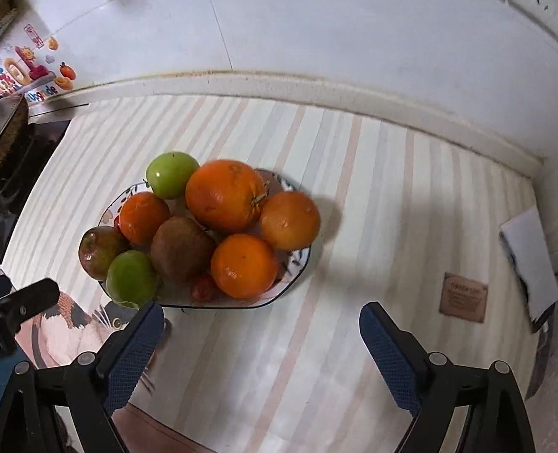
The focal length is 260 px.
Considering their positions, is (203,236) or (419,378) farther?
(203,236)

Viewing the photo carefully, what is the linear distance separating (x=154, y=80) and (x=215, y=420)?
0.537 meters

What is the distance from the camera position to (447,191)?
29.0cm

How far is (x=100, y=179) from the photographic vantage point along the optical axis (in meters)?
0.356

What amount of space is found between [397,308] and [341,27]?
330 millimetres

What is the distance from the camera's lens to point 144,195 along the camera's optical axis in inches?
10.40

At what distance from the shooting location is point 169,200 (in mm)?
292

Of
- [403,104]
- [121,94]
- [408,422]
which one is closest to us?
[408,422]

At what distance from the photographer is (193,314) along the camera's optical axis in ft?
0.857

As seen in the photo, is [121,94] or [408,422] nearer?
[408,422]

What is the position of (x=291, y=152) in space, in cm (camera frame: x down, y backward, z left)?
(-9.8, -33.2, -1.7)

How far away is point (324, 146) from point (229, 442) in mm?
378

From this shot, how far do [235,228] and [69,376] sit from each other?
0.196 meters

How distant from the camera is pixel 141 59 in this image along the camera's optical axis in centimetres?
34.9

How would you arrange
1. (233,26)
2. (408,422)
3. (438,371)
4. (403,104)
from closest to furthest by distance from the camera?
(438,371) → (408,422) → (233,26) → (403,104)

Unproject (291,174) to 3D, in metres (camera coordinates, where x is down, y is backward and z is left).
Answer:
(-0.064, -0.318, -0.017)

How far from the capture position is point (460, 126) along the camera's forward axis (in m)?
0.288

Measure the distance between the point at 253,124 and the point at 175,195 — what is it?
0.167 m

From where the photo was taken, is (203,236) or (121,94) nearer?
(203,236)

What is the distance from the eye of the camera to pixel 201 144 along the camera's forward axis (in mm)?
354

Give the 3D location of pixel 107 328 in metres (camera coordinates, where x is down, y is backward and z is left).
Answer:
(0.131, -0.259, 0.218)

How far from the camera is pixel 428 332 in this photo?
23.0 centimetres

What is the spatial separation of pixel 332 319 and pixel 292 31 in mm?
348
